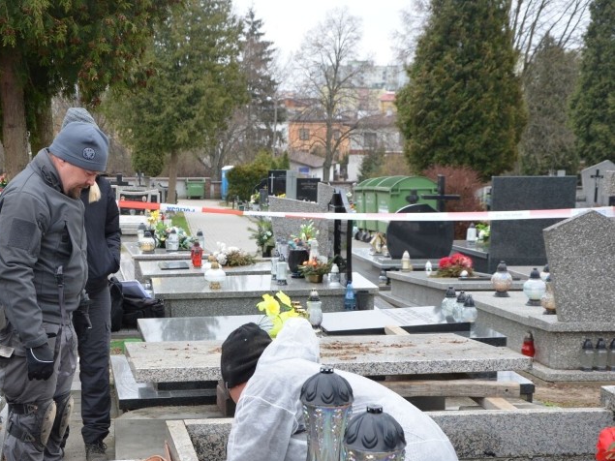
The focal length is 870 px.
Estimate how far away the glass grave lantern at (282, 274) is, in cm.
914.8
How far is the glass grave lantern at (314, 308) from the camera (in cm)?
701.6
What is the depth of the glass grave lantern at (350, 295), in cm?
862.5
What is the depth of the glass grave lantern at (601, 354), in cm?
763.7
